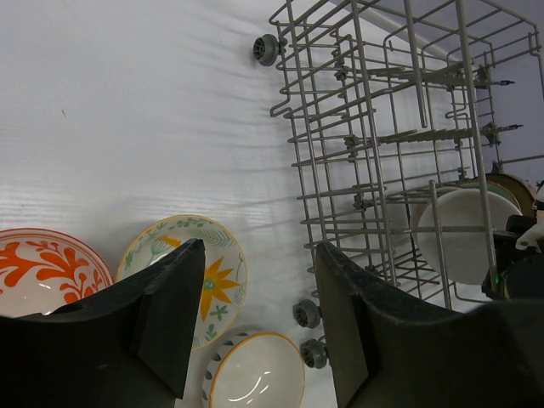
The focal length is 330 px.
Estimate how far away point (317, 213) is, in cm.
45.4
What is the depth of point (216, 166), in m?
0.37
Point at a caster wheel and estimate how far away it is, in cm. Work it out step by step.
Location: (307, 314)
Edges: (306, 299), (306, 327)
Apparent size = 327 - 299 = 28 px
Real size ≈ 3.4 cm
Distance from the camera = focal length · real size / apparent size = 330 · 3.4 / 28 = 40.1 cm
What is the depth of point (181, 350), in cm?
11.3
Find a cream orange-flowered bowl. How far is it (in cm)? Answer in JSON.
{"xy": [49, 269], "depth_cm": 26.5}
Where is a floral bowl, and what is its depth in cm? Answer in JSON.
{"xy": [225, 278], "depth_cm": 33.5}
